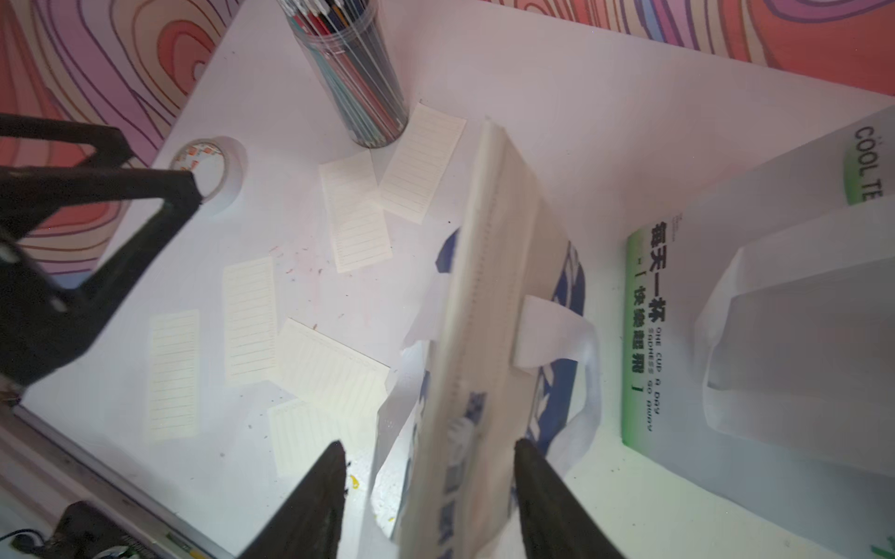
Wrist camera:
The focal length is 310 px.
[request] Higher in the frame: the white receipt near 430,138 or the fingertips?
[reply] The white receipt near 430,138.
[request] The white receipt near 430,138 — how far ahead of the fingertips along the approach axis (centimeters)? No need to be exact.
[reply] 37
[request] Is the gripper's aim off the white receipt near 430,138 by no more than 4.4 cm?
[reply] Nope.
